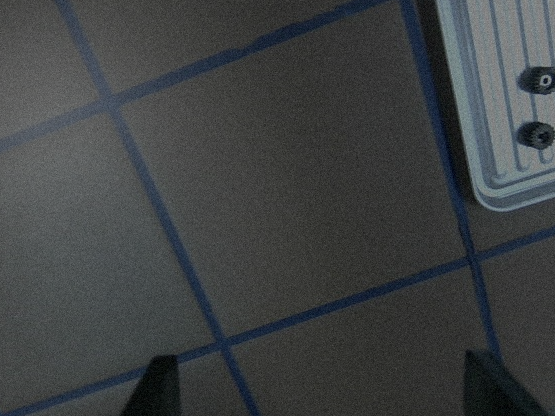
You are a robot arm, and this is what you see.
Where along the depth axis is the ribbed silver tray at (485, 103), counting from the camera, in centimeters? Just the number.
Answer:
38
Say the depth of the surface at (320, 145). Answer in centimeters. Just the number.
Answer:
39
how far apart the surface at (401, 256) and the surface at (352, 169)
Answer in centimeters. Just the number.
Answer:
9
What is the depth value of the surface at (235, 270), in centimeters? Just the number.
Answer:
43
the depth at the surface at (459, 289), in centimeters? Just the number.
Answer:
44
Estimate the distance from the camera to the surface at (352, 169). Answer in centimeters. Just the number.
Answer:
40
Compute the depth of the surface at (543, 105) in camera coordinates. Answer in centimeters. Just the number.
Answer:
38
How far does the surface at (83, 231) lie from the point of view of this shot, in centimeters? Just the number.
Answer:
41
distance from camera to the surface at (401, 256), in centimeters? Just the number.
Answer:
42
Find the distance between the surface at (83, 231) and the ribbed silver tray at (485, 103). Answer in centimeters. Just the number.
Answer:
35
